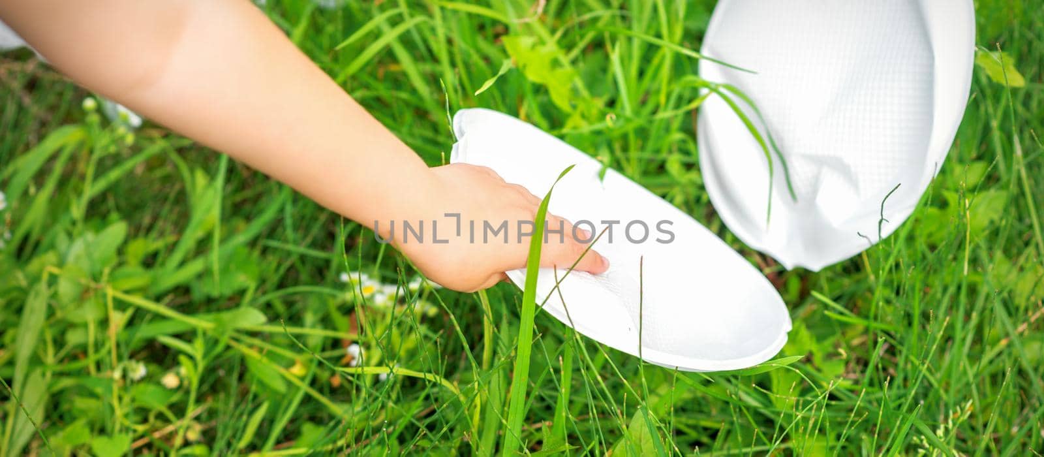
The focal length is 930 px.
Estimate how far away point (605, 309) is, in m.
0.412
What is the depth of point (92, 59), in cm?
28.3
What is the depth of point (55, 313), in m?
0.489
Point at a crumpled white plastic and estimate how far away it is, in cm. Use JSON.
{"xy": [671, 281], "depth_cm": 43.6}
